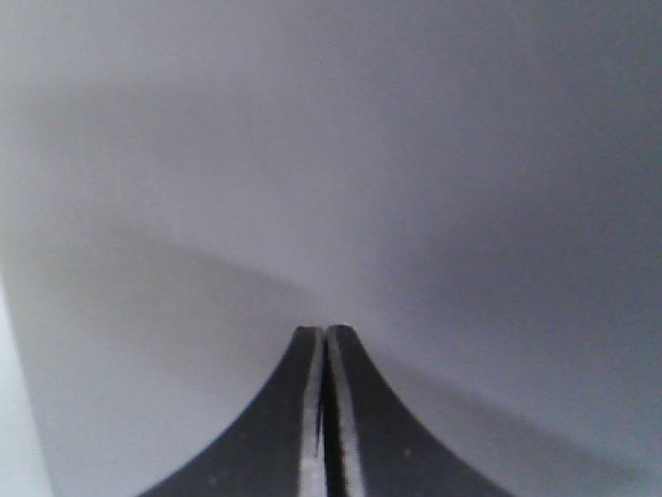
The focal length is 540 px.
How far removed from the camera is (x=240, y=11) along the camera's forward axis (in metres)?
0.141

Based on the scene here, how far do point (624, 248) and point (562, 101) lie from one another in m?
0.030

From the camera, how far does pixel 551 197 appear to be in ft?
0.345

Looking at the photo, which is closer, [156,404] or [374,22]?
[374,22]

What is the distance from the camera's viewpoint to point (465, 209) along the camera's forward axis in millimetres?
116

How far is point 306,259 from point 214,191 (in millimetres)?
41

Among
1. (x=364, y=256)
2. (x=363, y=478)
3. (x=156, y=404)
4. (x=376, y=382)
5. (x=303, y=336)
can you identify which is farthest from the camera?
(x=156, y=404)

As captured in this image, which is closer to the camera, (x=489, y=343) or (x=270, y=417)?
(x=270, y=417)

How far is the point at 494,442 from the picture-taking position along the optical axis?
0.127 meters

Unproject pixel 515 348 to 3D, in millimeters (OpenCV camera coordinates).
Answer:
(40, 22, 118)

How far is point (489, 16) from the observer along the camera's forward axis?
102 mm

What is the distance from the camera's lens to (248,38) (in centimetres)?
14.1

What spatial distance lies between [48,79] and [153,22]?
0.093 meters

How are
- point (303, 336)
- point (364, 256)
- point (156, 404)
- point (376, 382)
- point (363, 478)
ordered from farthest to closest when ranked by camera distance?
point (156, 404) → point (364, 256) → point (303, 336) → point (376, 382) → point (363, 478)

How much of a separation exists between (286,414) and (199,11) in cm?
12.0

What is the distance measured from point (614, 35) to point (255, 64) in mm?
86

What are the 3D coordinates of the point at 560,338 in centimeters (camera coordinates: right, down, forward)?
(4.7, 1.8, 11.2)

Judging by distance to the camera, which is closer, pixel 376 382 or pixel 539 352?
pixel 376 382

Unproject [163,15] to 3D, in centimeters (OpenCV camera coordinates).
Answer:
(-5.1, -7.1, 16.2)

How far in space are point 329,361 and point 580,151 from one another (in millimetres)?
60

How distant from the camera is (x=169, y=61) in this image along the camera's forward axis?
0.544 ft

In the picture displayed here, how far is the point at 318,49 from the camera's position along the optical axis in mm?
128

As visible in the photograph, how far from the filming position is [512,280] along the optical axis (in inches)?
4.51
